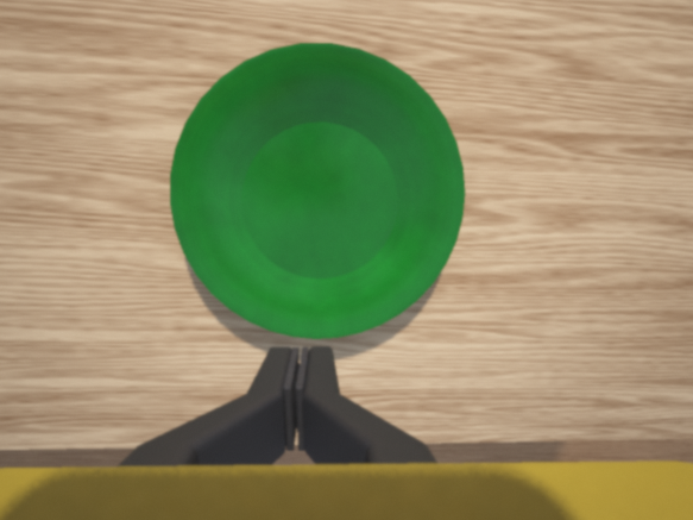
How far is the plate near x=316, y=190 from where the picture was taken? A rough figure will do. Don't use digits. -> Two hundred sixty-one millimetres.
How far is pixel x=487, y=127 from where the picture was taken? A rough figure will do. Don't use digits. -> Two hundred sixty-two millimetres.
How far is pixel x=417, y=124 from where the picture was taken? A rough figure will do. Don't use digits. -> Two hundred forty-one millimetres.
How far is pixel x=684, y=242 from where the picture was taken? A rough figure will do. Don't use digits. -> Three hundred six millimetres.
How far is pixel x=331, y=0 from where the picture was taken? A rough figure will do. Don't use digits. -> Two hundred twenty-nine millimetres.
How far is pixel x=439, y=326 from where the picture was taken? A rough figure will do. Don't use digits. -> Three hundred ten millimetres.
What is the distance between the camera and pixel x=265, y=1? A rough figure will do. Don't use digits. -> Two hundred twenty-six millimetres.
